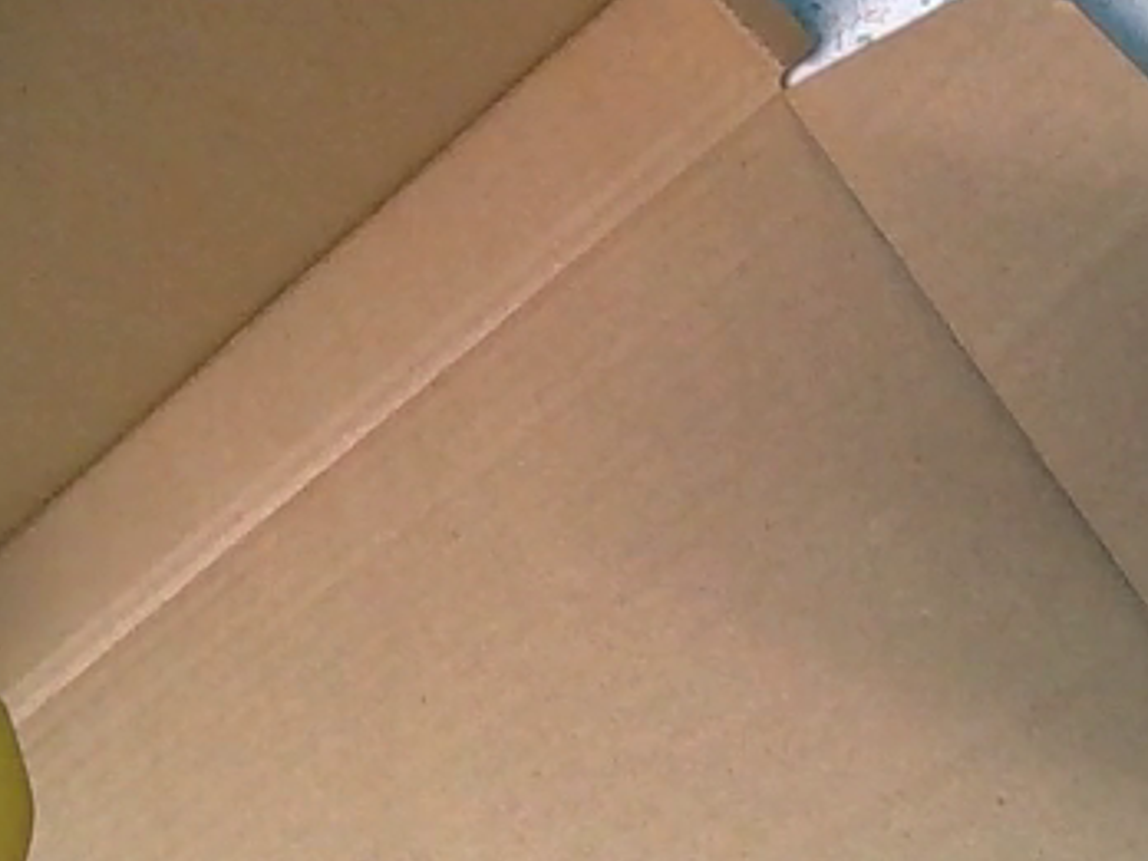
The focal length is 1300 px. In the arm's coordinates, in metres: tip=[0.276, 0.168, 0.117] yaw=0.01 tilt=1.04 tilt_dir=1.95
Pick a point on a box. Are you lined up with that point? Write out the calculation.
Box: pixel (608, 532)
Where the gripper would land if lowered vertically: (1068, 840)
Gap right in the picture ≈ -0.072 m
Gap up in the picture ≈ 0.055 m
Picture right, in the arm's axes = (cos(yaw), sin(yaw)) = (cos(0.01), sin(0.01)) = (1.000, 0.010)
Picture up, in the arm's axes = (-sin(yaw), cos(yaw)) = (-0.010, 1.000)
Move = gap right * picture right + gap up * picture up = -0.072 * (1.000, 0.010) + 0.055 * (-0.010, 1.000) = (-0.073, 0.054) m
Goal = tip + move = (0.276, 0.168) + (-0.073, 0.054) = (0.203, 0.222) m
Distance to move = sqrt((-0.073)^2 + 0.054^2) = 0.091 m
Lined up (within 0.02 m)? 0.091 >= 0.02, so no
